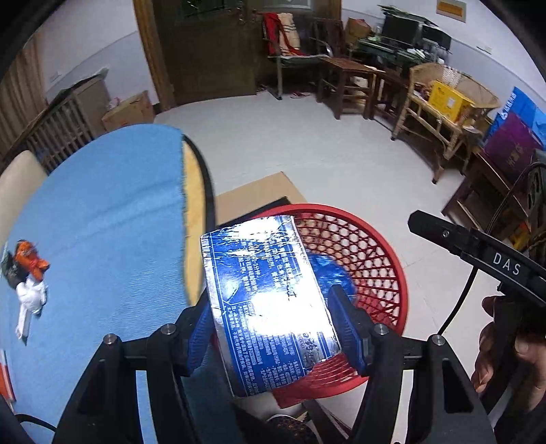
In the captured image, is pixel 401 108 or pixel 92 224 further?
pixel 401 108

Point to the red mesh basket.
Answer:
(369, 260)

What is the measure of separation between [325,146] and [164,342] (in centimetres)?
144.6

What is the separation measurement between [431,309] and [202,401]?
961 mm

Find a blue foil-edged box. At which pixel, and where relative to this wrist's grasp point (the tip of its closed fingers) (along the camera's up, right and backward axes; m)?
(266,301), offset (0.004, -0.002, 0.037)

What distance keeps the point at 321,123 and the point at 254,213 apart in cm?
140.8

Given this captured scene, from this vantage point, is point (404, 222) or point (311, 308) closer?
point (311, 308)

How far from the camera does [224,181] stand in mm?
1152

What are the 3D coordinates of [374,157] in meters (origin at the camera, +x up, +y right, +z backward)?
(0.522, 0.691, -1.231)

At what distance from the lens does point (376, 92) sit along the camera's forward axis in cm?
131.4

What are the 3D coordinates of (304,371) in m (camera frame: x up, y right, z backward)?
(-0.062, 0.015, -0.079)

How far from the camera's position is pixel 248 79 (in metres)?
1.777

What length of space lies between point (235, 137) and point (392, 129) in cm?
125.8

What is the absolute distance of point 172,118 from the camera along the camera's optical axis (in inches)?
69.47

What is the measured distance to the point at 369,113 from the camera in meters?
1.486

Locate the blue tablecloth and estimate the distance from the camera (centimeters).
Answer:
(102,222), 23.2 centimeters

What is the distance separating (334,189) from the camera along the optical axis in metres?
1.077

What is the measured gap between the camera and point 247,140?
1.383 metres

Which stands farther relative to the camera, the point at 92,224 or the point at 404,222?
the point at 404,222

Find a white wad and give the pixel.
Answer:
(29, 294)

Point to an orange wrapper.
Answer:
(31, 260)

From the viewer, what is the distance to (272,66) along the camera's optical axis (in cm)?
176.4
